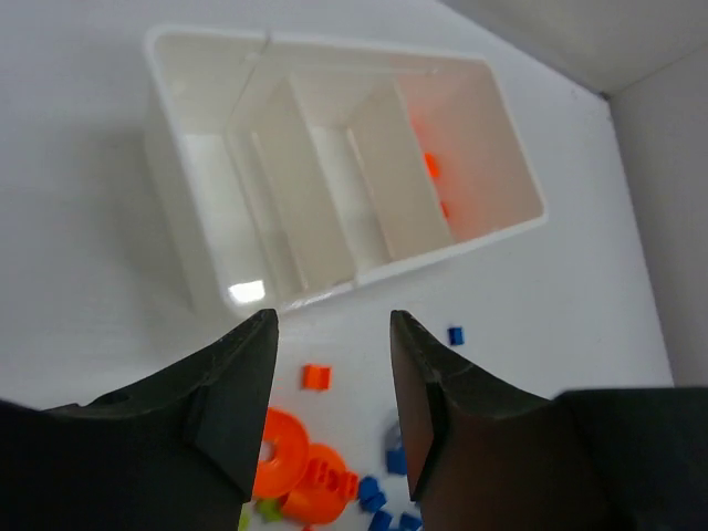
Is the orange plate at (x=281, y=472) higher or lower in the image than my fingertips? lower
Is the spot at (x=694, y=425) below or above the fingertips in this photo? below
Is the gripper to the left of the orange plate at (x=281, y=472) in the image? no
